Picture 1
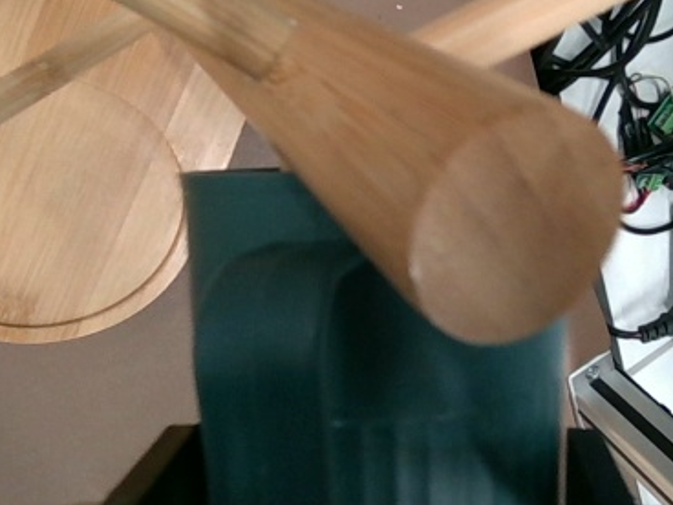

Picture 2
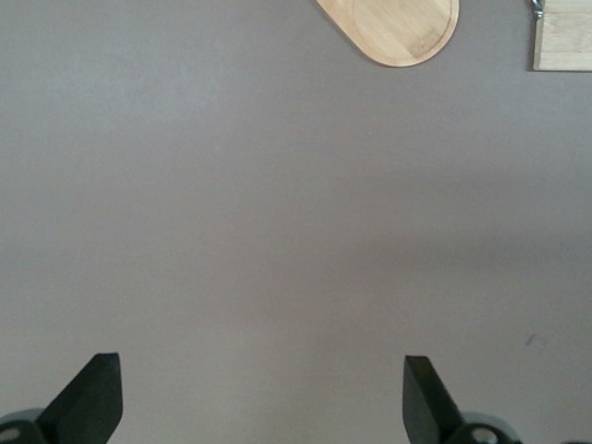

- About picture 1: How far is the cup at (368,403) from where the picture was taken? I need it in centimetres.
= 11.1
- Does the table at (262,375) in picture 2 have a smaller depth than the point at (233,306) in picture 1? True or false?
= false
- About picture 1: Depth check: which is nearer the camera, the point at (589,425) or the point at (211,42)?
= point at (211,42)
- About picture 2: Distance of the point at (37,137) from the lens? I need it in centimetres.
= 61.8
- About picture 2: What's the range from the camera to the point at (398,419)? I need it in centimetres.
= 68.8
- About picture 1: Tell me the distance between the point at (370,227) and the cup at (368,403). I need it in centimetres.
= 4.8
